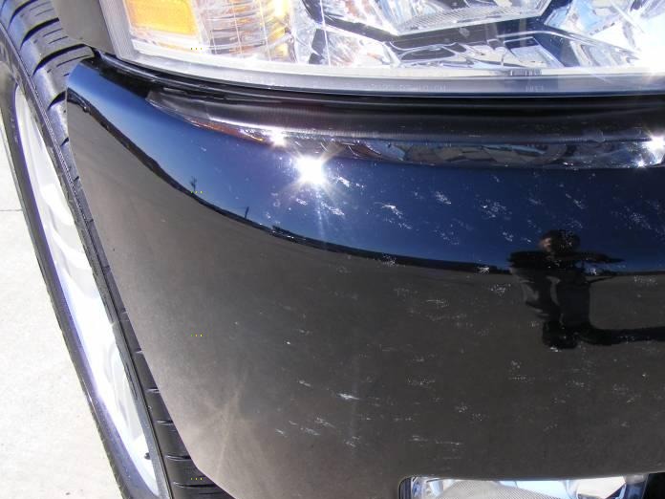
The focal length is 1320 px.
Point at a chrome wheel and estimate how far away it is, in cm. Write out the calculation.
Location: (84, 298)
Edges: (16, 90), (158, 495)
Apparent span = sqrt((158 - 16)**2 + (495 - 90)**2) = 429 px
Physical span ~ 45.1 cm
Depth = focal length * physical span / apparent span = 1320 * 45.1 / 429 = 138.8 cm
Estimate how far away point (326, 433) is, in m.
0.944
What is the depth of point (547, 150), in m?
0.924
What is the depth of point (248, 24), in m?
0.931
